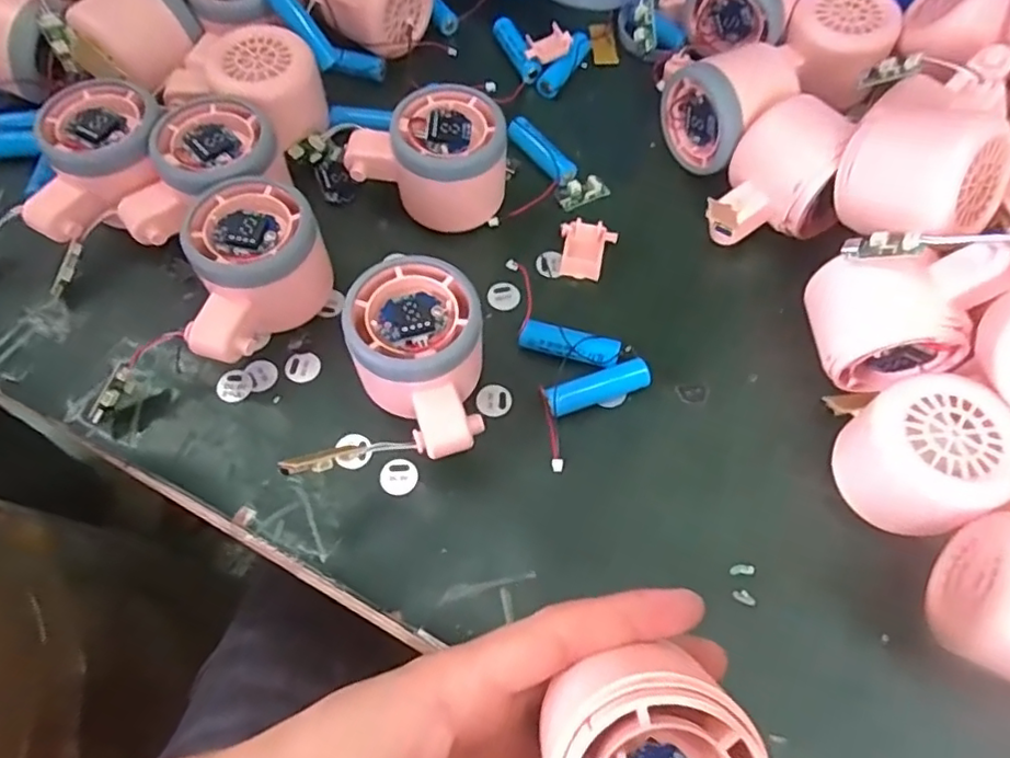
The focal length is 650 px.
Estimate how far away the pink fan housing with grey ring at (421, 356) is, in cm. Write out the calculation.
Edge pixels: (432, 256), (432, 460)
Actual size: about 9.0 cm
Apparent size = 460 - 256 = 204 px
Distance from the camera = focal length * actual size / apparent size = 650 * 9.0 / 204 = 28.7 cm
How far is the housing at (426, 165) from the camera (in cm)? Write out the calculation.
Edge pixels: (343, 159), (506, 158)
Actual size: about 8.7 cm
Apparent size = sqrt((506 - 343)^2 + (159 - 158)^2) = 163 px
Distance from the camera = focal length * actual size / apparent size = 650 * 8.7 / 163 = 34.7 cm
